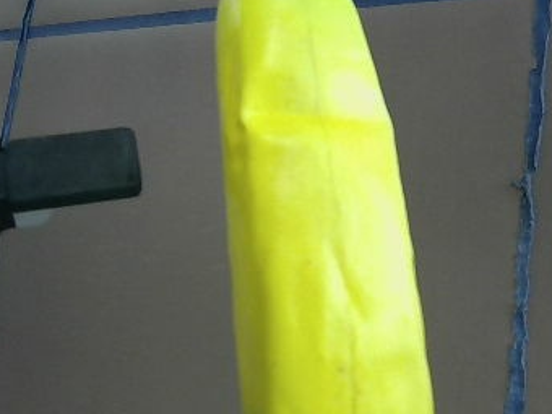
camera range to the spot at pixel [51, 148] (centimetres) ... 26
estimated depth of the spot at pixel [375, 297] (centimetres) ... 12
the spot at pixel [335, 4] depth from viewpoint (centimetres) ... 14
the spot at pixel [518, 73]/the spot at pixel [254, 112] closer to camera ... spot at pixel [254, 112]
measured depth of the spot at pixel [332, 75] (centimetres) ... 13
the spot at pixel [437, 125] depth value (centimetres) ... 41
